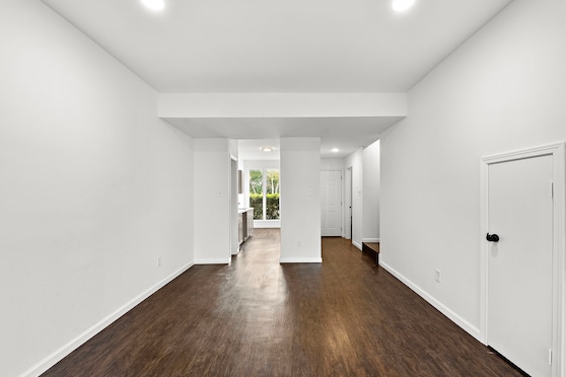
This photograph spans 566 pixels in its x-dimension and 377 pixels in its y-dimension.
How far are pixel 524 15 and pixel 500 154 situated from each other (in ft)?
3.20

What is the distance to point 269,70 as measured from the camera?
3107mm

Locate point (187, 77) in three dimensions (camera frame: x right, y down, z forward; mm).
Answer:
(-1149, -1336, 3335)

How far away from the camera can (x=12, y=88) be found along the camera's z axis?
6.10ft

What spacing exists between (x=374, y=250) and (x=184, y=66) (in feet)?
14.8

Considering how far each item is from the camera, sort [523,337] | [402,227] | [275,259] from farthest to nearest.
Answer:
[275,259] > [402,227] > [523,337]

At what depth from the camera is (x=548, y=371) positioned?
65.5 inches

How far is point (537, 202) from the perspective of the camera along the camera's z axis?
178cm

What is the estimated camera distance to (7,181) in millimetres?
1808

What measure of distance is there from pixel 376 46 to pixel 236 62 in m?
1.43

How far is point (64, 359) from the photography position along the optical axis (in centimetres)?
215

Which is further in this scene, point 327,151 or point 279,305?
point 327,151

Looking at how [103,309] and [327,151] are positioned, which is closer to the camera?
[103,309]

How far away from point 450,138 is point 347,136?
234 cm

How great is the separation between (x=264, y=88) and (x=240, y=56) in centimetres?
82

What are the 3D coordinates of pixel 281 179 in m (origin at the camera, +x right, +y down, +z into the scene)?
(-0.02, -0.16, 5.08)

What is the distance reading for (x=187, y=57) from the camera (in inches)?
113

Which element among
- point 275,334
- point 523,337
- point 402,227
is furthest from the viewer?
point 402,227

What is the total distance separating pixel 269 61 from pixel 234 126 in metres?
1.47

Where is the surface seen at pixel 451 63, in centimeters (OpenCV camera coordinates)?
(171, -126, 271)

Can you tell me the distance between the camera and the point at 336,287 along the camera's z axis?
3672 millimetres

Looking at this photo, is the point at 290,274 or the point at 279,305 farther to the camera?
the point at 290,274

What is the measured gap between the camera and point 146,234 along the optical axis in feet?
11.2
